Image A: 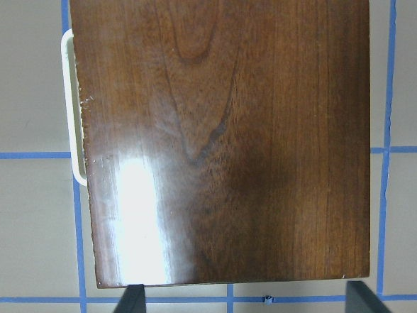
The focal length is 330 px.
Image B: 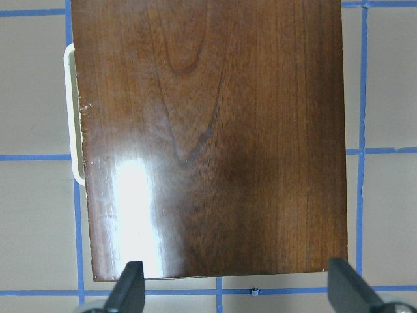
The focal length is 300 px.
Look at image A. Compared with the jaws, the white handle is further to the left in the image.
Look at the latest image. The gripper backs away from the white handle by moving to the right.
